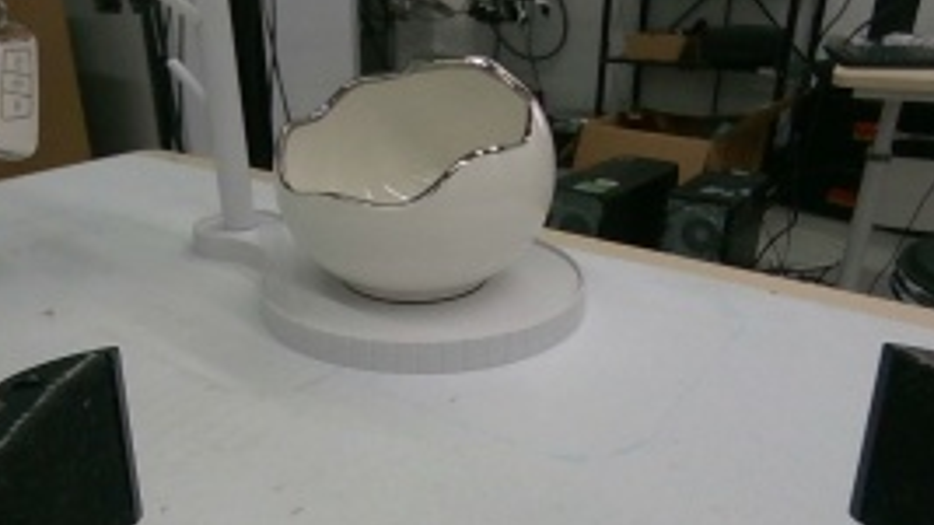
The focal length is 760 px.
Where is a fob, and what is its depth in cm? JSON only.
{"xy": [1, 50], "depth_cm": 35.0}
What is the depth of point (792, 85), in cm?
269.0
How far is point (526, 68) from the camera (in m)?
3.33
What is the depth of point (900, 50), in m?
1.29
